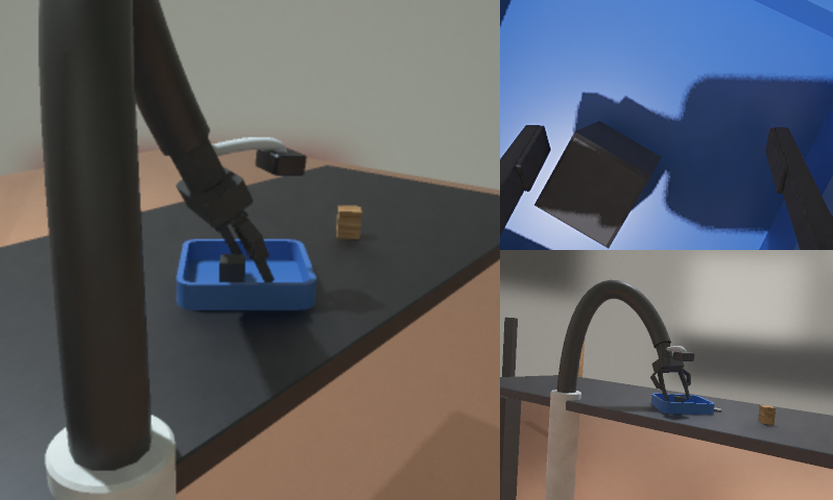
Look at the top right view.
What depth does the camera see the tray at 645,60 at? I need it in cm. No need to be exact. about 14 cm
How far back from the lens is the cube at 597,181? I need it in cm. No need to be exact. about 12 cm
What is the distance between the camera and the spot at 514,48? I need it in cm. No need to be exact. about 15 cm
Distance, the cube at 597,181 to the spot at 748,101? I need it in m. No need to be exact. about 0.07 m
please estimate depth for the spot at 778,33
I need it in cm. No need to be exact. about 13 cm
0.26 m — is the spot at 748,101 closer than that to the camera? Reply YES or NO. YES
